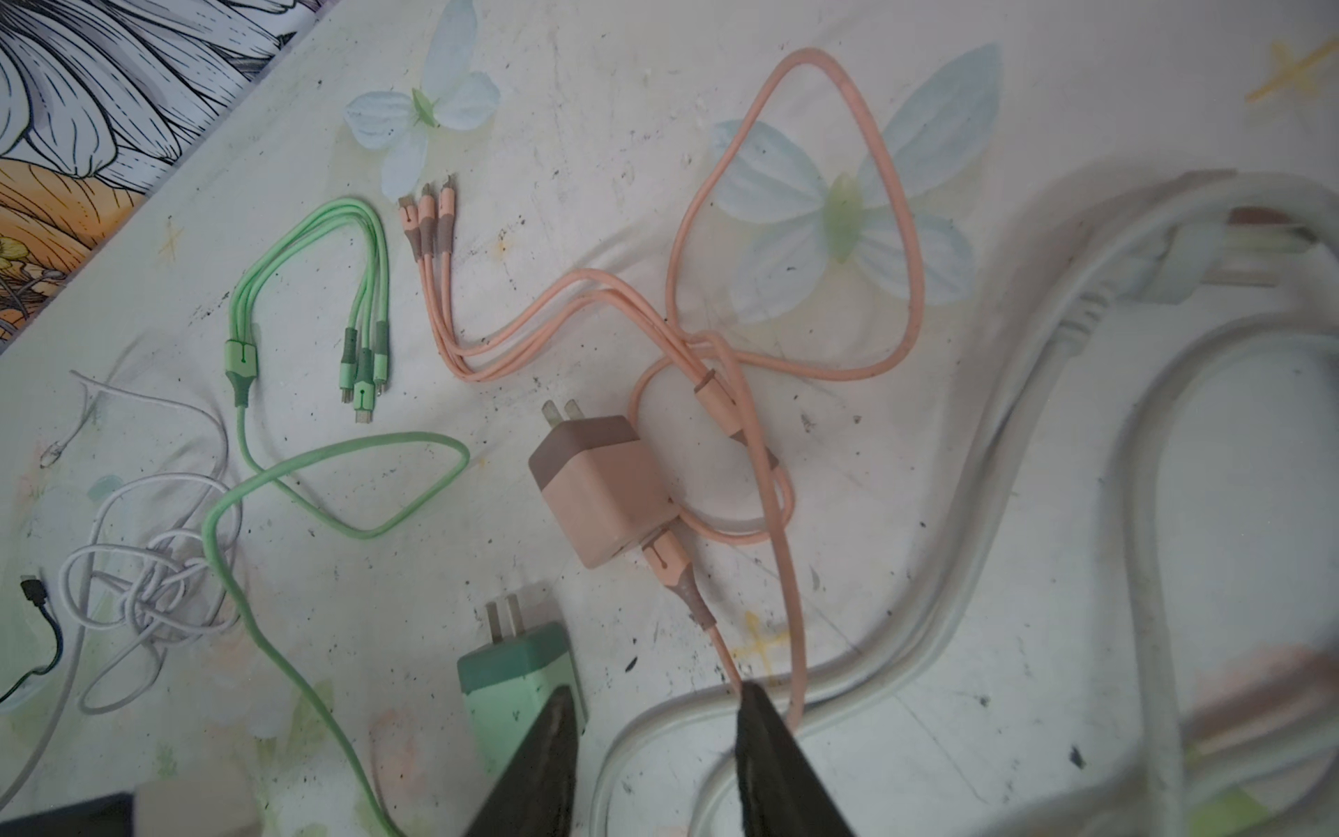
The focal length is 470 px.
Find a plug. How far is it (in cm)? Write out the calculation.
Position in the image: (597, 475)
Endpoints: (565, 419), (638, 544)
Span in the image = √((638 - 565)² + (544 - 419)²) = 145 px
Real span ≈ 5.0 cm
Depth = focal length · real span / span in the image = 470 · 5.0 / 145 = 16.2 cm
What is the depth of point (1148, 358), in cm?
14.2
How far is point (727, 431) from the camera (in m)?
0.173
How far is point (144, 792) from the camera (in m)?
0.109
